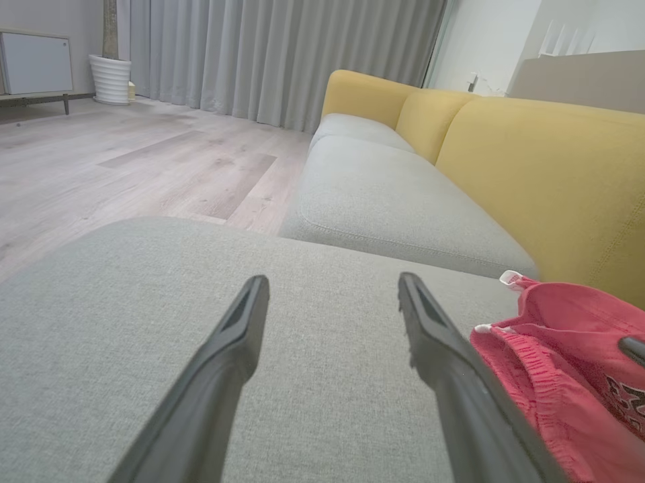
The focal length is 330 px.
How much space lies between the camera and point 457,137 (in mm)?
1416

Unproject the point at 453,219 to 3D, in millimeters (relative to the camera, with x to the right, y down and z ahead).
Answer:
(299, -51, 741)

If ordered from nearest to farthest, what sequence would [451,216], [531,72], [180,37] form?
[451,216]
[531,72]
[180,37]

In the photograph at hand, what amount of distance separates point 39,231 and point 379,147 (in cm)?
125.7

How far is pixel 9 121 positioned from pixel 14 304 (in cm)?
235.0

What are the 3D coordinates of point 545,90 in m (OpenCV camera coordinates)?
(0.962, -0.654, 1.390)

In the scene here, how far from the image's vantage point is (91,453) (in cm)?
18.1

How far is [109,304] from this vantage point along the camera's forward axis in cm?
28.8

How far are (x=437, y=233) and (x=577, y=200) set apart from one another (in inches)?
12.20

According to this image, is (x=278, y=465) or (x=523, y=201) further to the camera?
(x=523, y=201)

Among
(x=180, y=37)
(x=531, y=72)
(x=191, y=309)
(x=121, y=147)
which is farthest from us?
(x=180, y=37)

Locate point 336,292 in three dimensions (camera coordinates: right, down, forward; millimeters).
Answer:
(15, 56, 359)

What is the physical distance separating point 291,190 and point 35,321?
5.209 ft

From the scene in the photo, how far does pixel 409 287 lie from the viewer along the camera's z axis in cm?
9.4

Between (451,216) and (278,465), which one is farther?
(451,216)

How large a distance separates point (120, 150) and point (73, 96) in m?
1.469

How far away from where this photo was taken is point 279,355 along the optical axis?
0.263 m

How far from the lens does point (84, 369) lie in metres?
0.226

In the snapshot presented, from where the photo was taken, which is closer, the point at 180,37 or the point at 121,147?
the point at 121,147

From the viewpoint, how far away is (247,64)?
11.236ft

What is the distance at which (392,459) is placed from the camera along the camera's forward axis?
20.5 cm

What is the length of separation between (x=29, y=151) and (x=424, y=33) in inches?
132.67

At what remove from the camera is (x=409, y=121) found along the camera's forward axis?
2306mm
